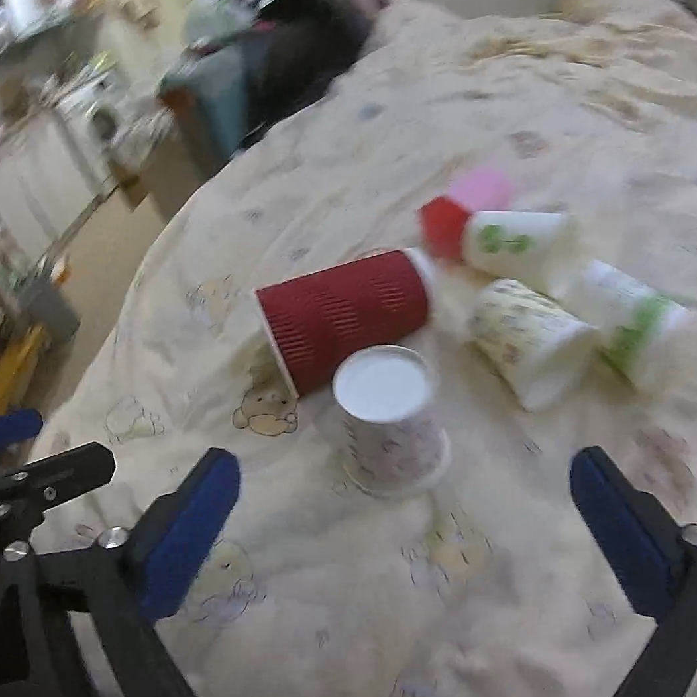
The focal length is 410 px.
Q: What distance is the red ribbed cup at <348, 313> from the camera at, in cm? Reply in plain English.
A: In camera coordinates, the red ribbed cup at <348, 313> has a depth of 27.7 centimetres.
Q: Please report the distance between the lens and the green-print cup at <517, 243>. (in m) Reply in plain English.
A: The depth of the green-print cup at <517, 243> is 0.300 metres.
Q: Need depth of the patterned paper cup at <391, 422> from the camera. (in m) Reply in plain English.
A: In this image, the depth of the patterned paper cup at <391, 422> is roughly 0.199 metres.
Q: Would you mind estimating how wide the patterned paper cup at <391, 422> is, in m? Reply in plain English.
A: To grasp the patterned paper cup at <391, 422>, the gripper must open about 0.048 metres.
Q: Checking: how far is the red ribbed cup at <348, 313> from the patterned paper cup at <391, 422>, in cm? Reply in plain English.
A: A straight line from the red ribbed cup at <348, 313> to the patterned paper cup at <391, 422> would be 10.2 centimetres long.
